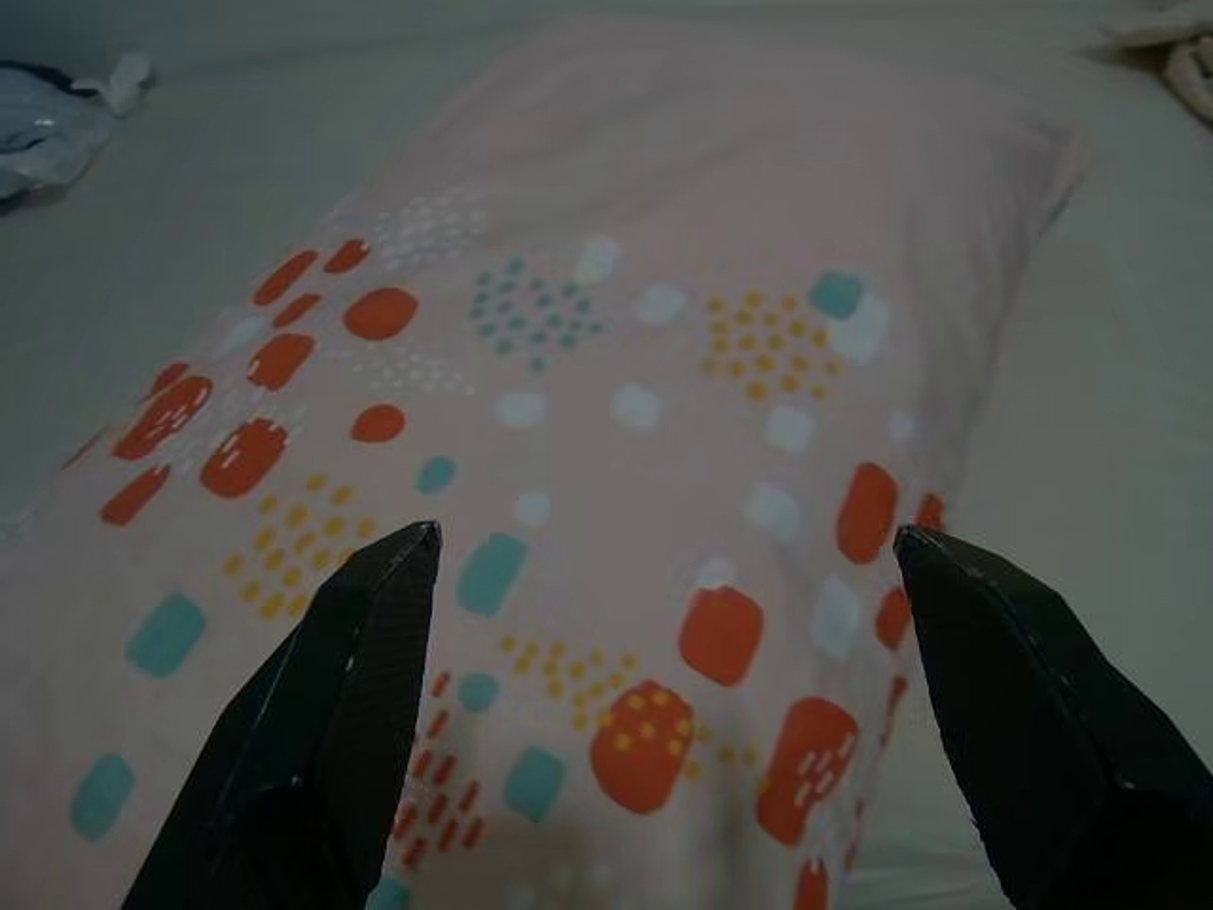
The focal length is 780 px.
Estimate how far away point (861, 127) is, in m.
0.393
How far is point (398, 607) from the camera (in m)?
0.095
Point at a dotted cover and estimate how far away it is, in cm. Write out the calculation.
Location: (645, 342)
Endpoints: (69, 463), (958, 463)
Span in the image = 958 - 69 = 889 px
Physical span: about 37.8 cm
Distance from the camera = focal length * physical span / span in the image = 780 * 37.8 / 889 = 33.2 cm
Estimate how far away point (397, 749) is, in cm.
8.9
